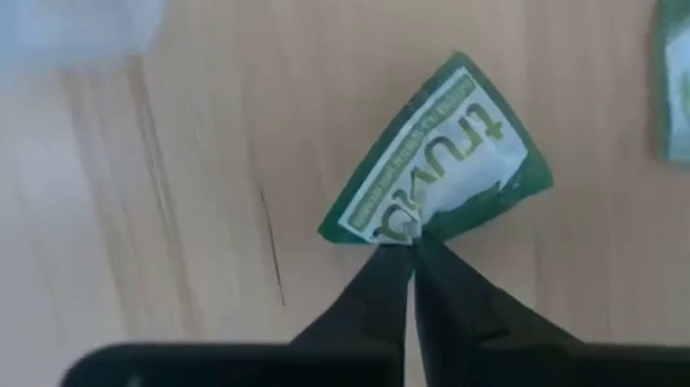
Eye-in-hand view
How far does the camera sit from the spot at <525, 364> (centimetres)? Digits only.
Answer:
4.4
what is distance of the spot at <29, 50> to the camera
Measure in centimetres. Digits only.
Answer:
11.2
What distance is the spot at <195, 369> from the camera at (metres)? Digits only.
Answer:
0.035
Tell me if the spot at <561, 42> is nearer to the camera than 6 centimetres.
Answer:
No.
